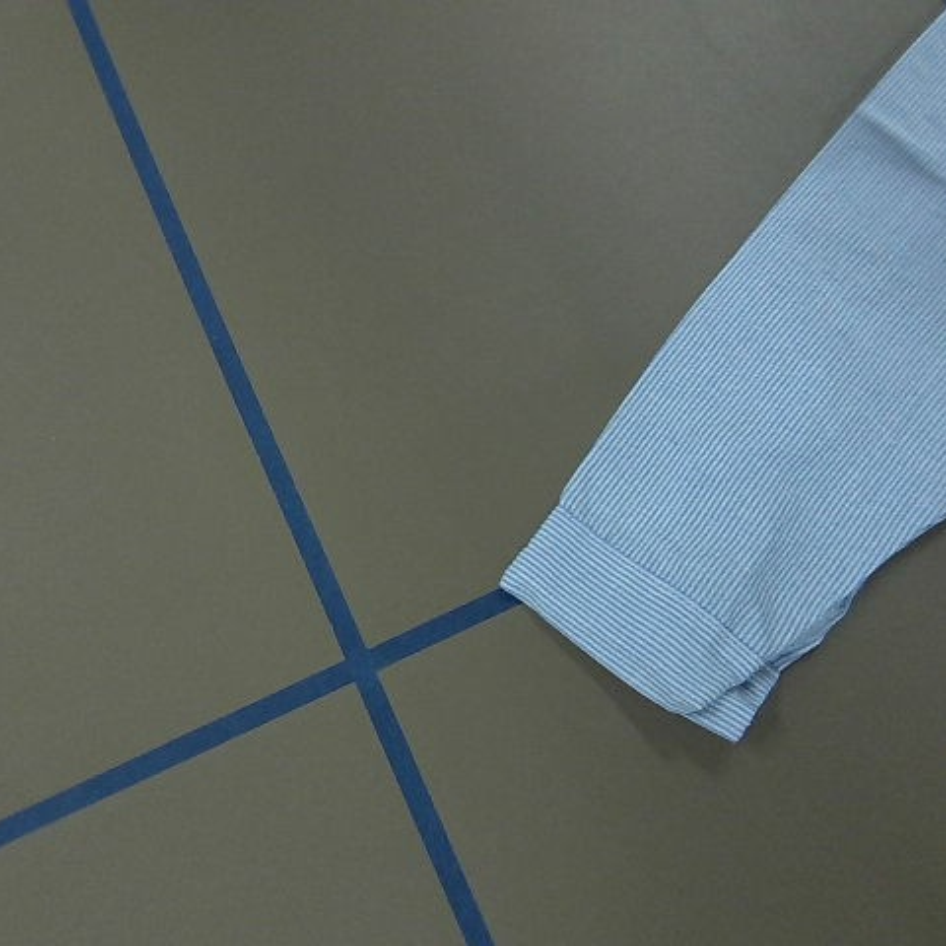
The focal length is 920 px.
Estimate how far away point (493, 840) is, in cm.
37.1
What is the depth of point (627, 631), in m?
0.382
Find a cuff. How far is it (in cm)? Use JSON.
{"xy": [655, 639], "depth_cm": 37.9}
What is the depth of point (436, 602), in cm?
39.4
